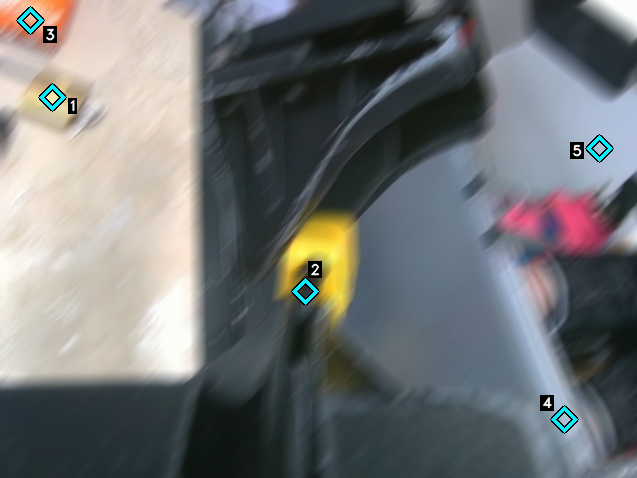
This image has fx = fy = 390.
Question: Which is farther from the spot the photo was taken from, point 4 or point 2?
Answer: point 4

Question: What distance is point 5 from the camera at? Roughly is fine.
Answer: 206 cm

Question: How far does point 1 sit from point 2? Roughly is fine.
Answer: 42 cm

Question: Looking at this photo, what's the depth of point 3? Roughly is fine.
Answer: 42 cm

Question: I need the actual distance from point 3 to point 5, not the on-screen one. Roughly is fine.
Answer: 245 cm

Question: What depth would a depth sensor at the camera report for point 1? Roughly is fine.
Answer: 40 cm

